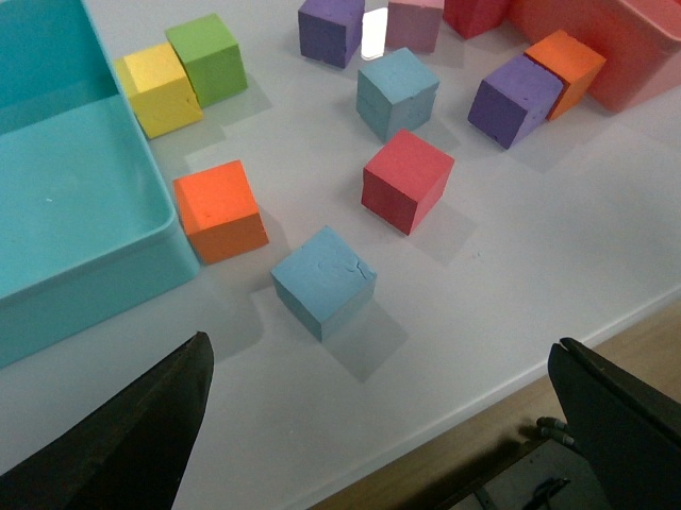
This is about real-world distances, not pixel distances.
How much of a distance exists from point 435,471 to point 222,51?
988mm

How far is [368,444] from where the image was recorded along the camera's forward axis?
325mm

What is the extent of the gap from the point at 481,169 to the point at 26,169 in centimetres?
47.3

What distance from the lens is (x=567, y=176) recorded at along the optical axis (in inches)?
17.17

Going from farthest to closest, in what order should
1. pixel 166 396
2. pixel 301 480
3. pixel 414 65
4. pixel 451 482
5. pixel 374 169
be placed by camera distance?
pixel 451 482, pixel 414 65, pixel 374 169, pixel 301 480, pixel 166 396

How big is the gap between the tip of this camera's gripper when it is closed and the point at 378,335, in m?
0.266

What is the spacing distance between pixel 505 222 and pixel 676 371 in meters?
1.077

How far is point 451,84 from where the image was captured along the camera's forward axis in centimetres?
49.4

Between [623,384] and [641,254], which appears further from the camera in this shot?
[641,254]

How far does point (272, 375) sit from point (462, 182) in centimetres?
26.5

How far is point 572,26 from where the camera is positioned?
0.461m

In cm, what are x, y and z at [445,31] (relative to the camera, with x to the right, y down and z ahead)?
(13.4, -29.1, 53.5)

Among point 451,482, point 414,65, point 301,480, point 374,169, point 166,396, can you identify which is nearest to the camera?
point 166,396

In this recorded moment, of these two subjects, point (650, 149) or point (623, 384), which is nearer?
point (623, 384)

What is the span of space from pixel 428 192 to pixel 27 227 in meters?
0.380

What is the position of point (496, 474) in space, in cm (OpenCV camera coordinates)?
(33.1, 45.2, 89.0)

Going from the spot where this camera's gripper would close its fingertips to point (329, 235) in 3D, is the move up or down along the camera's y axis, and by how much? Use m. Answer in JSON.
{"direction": "up", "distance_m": 0.041}

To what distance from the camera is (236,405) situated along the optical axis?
0.338 meters

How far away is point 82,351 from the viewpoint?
0.357m

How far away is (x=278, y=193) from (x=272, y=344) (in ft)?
0.506

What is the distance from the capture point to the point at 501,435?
1.044 metres

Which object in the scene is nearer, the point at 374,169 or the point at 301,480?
the point at 301,480

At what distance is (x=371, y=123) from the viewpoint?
45.7 centimetres

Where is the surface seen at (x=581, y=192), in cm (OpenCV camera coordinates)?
(24.5, -6.9, 42.8)

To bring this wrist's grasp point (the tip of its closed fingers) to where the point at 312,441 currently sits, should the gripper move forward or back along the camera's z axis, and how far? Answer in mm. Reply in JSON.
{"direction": "forward", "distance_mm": 225}

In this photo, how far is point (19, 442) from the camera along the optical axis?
12.90 inches

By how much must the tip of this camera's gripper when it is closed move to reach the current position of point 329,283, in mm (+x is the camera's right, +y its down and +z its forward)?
(-17, -5, 215)
